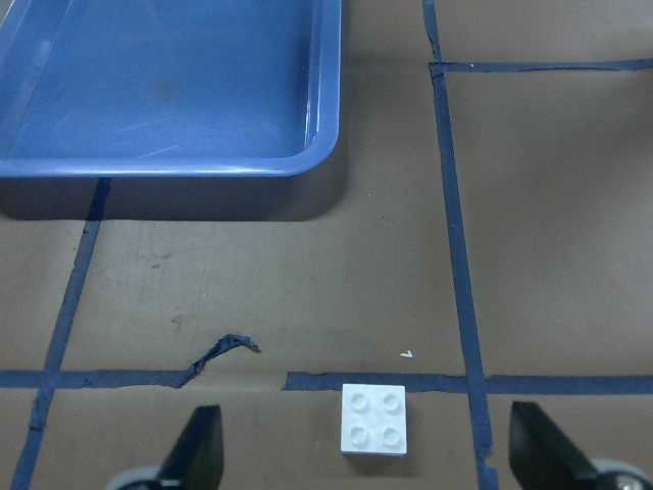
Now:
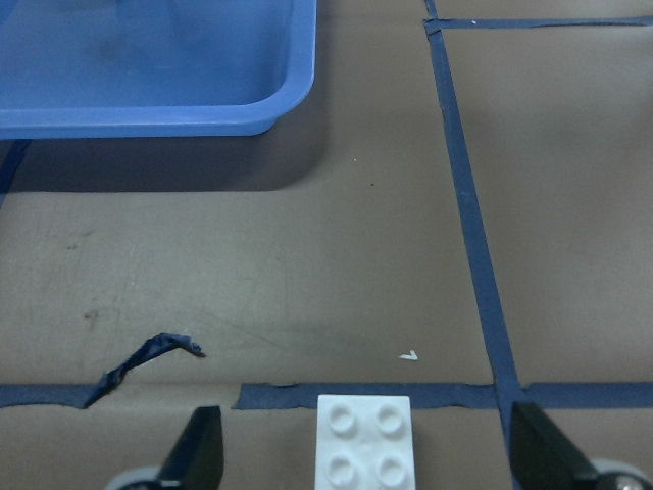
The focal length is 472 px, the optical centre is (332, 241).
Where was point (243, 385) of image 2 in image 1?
[288, 373]
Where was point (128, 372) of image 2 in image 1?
[207, 362]
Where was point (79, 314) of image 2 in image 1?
[167, 319]
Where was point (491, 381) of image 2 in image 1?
[463, 373]
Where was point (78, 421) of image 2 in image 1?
[175, 396]
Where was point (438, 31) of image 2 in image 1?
[441, 74]
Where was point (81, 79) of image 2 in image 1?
[146, 118]
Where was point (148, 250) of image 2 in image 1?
[213, 269]
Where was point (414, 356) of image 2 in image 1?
[410, 354]
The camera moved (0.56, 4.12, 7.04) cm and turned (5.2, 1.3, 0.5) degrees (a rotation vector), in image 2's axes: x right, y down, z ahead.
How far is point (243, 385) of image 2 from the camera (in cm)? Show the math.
In image 1: (288, 373)
Lens distortion: small
With the camera's turn undone = (288, 373) rotated by (-5.2, -1.3, -0.5) degrees = (277, 421)
Parallax in y = 421 − 385 = 36 px
Pixels from centre = 421 − 241 = 180 px
Depth = (focal length × move down − pixels from centre × move ahead) ÷ parallax = (472 × 4.12 − 180 × 7.04) ÷ 36 = (1944.64 − 1267.2) ÷ 36 = 677.44 ÷ 36 = 18.8 cm
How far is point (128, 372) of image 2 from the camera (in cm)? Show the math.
In image 1: (207, 362)
Lens distortion: small
With the camera's turn undone = (207, 362) rotated by (-5.2, -1.3, -0.5) degrees = (193, 411)
Parallax in x = 193 − 128 = 65 px
Pixels from centre = 193 − 332 = -139 px
Depth = (focal length × move right − pixels from centre × move ahead) ÷ parallax = (472 × 0.56 − (-139) × 7.04) ÷ 65 = (264.32 − (-978.56)) ÷ 65 = 1242.88 ÷ 65 = 19.1 cm
